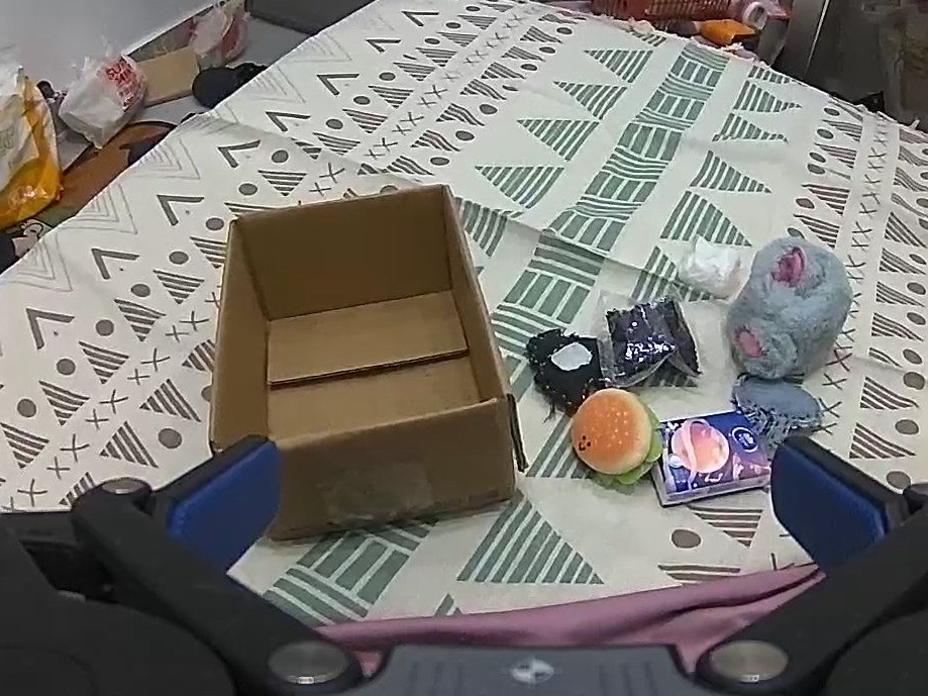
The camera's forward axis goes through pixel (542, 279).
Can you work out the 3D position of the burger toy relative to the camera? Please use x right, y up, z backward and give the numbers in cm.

(5.0, -9.9, -43.8)

